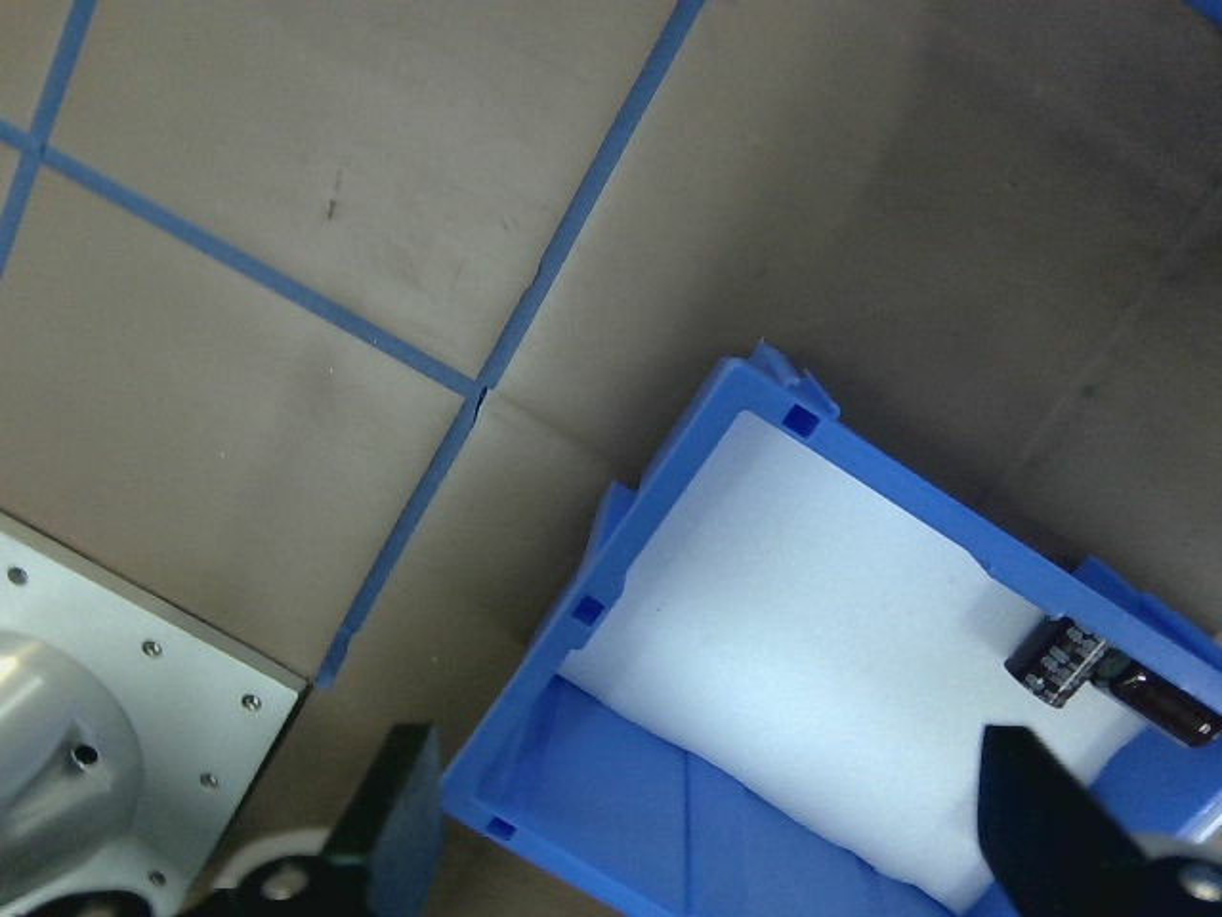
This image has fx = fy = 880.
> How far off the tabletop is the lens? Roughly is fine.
413 millimeters.
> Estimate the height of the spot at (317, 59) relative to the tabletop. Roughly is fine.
0 millimeters.
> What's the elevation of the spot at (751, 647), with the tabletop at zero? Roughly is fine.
30 millimeters.
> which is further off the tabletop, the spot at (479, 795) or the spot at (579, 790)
The spot at (479, 795).
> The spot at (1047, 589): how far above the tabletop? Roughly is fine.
136 millimeters.
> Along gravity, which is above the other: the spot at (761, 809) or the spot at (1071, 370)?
The spot at (761, 809).
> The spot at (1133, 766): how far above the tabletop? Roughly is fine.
37 millimeters.
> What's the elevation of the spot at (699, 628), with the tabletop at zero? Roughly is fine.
31 millimeters.
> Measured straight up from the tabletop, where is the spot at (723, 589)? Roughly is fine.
31 millimeters.
